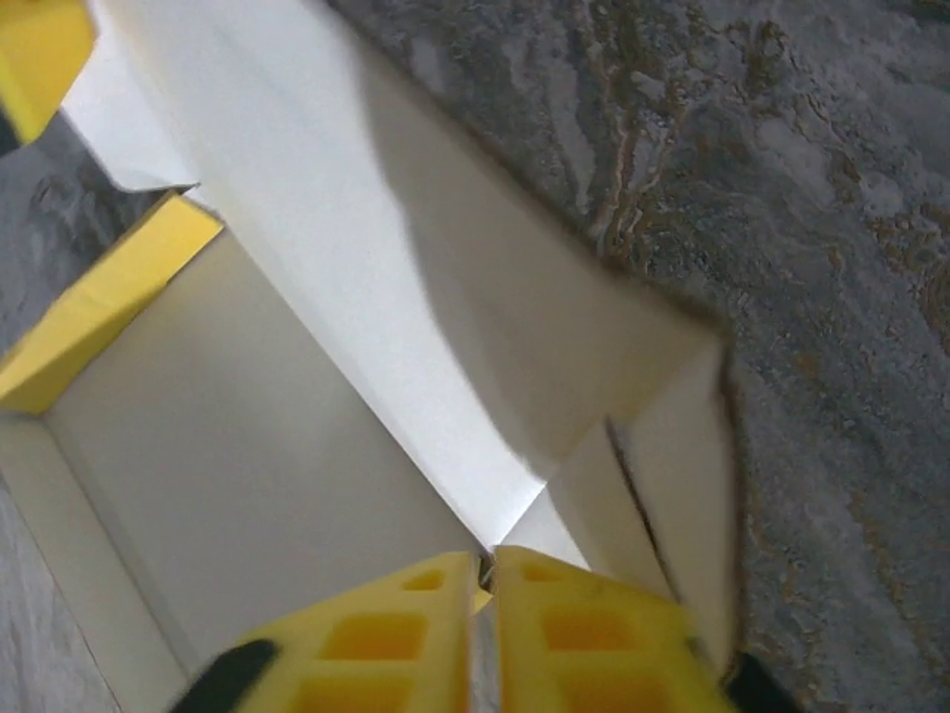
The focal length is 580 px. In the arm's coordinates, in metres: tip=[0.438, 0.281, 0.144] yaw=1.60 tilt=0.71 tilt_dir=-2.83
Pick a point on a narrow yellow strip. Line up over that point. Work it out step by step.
Narrow yellow strip: at (97, 308)
Spot straight below the gripper: (562, 529)
Gap right in the image ~ -0.202 m
Gap up in the image ~ 0.098 m
Image right, in the arm's axes = (cos(yaw), sin(yaw)) = (cos(1.60), sin(1.60)) = (-0.029, 1.000)
Image up, in the arm's axes = (-sin(yaw), cos(yaw)) = (-1.000, -0.029)
Move = gap right * image right + gap up * image up = -0.202 * (-0.029, 1.000) + 0.098 * (-1.000, -0.029) = (-0.092, -0.205) m
Target = tip + move = (0.438, 0.281) + (-0.092, -0.205) = (0.346, 0.076) m
Length of the move = sqrt((-0.092)**2 + (-0.205)**2) = 0.225 m
Lined up already (within 0.02 m)? 0.225 >= 0.02, so no
